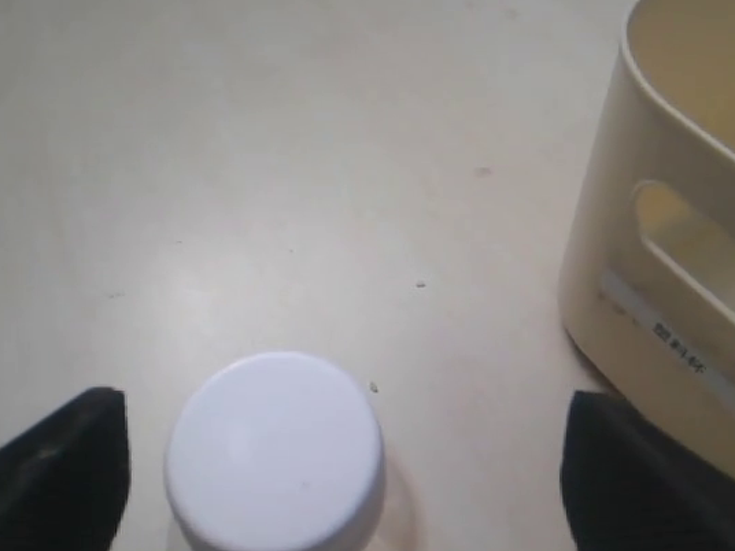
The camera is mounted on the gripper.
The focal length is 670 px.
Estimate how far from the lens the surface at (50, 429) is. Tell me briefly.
Somewhere near 9.7 cm.
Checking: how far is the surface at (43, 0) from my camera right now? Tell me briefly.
The camera is 50.0 cm from the surface at (43, 0).
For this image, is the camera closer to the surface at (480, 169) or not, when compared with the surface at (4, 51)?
Yes.
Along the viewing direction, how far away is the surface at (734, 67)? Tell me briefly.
Around 29.5 cm.
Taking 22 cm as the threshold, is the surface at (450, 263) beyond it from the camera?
Yes.
